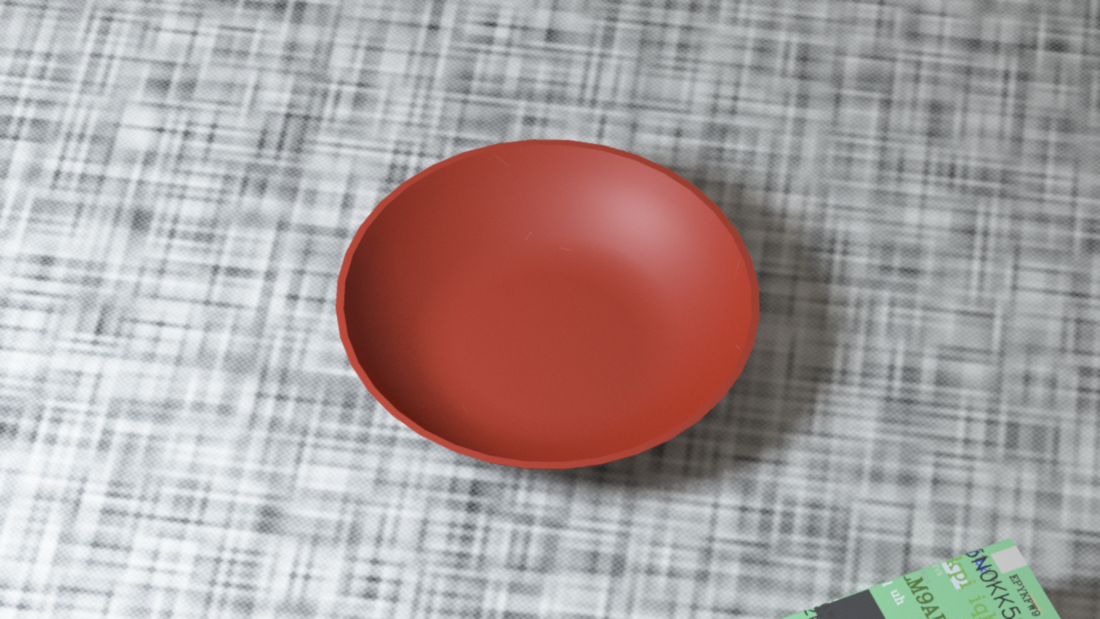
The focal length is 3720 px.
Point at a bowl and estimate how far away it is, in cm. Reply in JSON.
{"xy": [547, 304], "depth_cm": 142.6}
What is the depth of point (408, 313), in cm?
141.6
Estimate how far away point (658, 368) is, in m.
1.407
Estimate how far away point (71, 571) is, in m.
1.352
